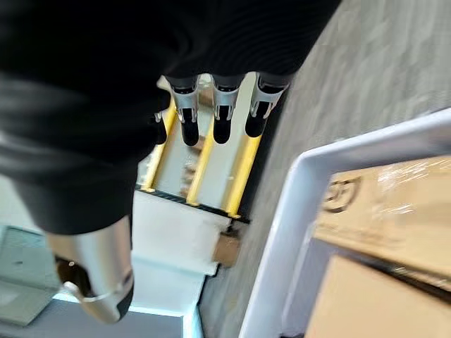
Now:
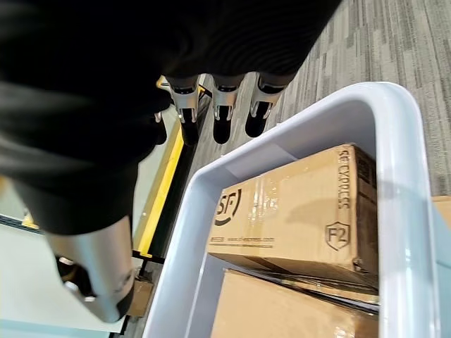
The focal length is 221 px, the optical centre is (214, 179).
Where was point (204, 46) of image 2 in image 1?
on the gripper
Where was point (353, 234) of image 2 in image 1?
out of view
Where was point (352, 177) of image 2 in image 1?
out of view
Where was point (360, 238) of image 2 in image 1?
out of view
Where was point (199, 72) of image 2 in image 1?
on the gripper
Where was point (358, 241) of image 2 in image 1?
out of view
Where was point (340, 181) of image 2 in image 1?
out of view
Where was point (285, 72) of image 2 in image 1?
on the gripper
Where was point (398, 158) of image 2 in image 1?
out of view
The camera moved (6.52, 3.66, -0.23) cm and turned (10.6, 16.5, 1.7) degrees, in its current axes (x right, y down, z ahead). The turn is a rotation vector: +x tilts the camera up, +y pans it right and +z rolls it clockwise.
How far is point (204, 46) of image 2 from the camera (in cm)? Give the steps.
In image 1: it moves with the camera, so can't triangulate
Depth ≈ 6.3 cm
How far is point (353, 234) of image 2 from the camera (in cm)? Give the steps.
In image 1: out of view, so can't triangulate
Depth ≈ 15.9 cm
